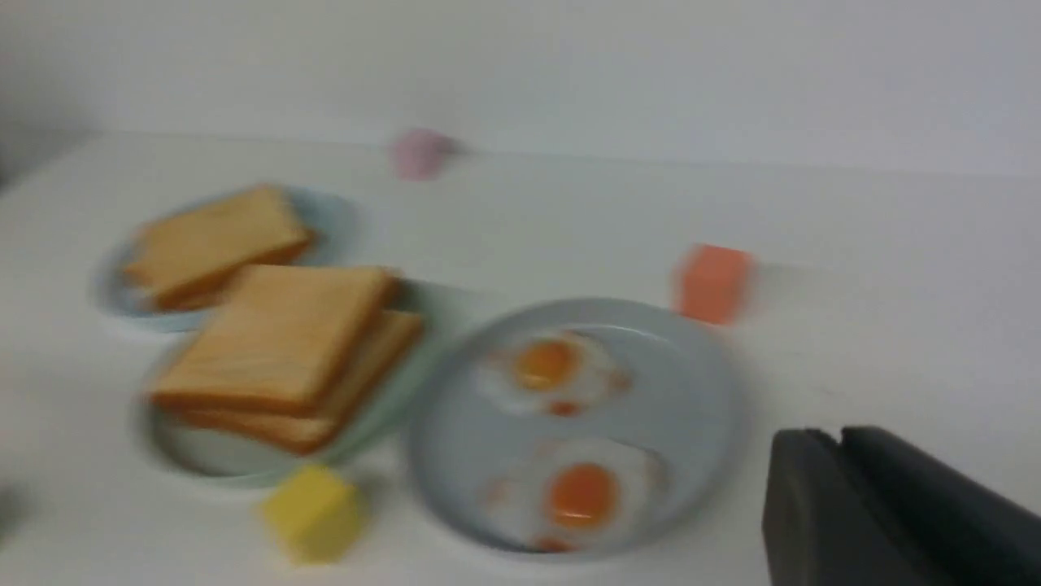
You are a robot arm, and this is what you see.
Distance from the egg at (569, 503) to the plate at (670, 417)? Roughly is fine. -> Around 8 centimetres.
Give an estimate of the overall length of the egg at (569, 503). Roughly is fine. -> Looks like 9 centimetres.
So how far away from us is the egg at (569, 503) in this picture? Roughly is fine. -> Around 37 centimetres.
